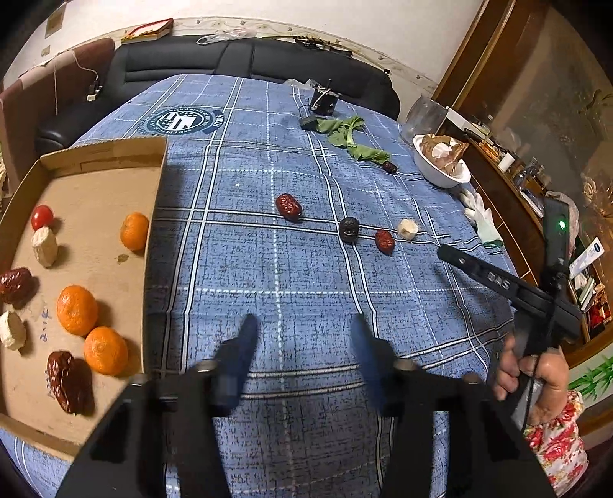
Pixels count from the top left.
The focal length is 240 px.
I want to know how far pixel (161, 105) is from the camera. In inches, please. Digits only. 13.1
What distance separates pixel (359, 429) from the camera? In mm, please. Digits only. 140
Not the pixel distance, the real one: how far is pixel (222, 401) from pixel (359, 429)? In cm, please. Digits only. 13.1
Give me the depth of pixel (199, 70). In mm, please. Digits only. 887
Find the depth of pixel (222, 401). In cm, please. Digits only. 6.5
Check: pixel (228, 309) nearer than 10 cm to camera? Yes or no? no
